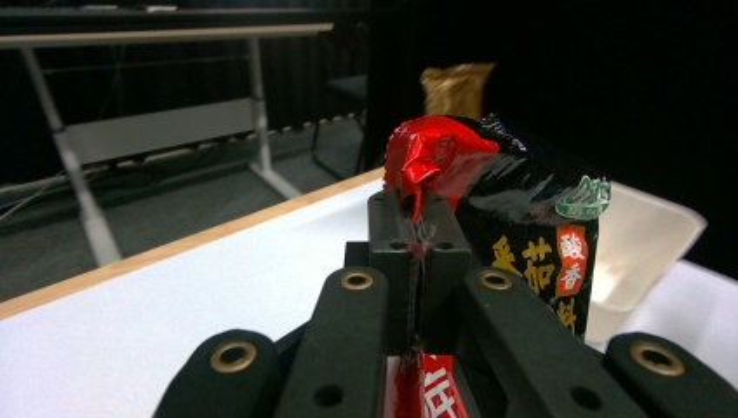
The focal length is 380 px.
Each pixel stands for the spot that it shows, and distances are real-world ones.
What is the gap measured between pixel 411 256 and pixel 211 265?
1.164 ft

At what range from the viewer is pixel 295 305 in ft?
1.140

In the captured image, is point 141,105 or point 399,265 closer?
point 399,265

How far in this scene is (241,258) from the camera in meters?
0.399

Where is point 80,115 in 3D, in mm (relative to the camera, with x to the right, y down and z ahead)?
(-1160, -377, 1508)

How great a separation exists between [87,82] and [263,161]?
75.4 centimetres

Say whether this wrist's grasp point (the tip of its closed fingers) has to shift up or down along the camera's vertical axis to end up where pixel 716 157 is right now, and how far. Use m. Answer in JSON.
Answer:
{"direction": "up", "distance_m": 0.088}

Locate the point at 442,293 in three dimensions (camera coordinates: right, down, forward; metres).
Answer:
(0.016, 0.018, 0.080)

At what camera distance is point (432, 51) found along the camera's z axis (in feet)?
4.168

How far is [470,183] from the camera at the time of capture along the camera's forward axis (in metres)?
0.121

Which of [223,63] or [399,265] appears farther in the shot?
[223,63]

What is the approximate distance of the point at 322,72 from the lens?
7.899 ft

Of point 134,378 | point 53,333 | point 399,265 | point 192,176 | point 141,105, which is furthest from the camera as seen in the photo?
point 192,176

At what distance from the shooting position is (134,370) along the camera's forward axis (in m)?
0.282

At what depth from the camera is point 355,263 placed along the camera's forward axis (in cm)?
8.9

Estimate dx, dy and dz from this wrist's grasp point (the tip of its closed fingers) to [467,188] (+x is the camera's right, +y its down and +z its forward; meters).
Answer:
(0.022, -0.014, 0.010)

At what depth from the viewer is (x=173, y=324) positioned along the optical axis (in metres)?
0.321

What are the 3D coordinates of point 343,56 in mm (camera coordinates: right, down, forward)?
(-144, -862, 2125)

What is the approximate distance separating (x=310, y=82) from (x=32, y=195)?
152.1cm

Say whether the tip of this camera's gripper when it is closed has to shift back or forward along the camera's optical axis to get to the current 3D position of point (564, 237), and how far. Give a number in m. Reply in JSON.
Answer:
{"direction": "forward", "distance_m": 0.026}

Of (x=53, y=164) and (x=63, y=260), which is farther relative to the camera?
(x=53, y=164)

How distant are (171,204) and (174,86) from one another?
0.528 m

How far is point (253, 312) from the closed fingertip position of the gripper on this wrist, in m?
0.265

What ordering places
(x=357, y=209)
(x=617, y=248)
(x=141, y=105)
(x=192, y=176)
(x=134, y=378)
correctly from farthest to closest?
1. (x=192, y=176)
2. (x=141, y=105)
3. (x=357, y=209)
4. (x=617, y=248)
5. (x=134, y=378)

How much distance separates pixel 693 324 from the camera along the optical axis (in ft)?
1.154

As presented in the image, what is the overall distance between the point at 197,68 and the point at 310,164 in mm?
725

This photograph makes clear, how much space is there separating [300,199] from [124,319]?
0.916 feet
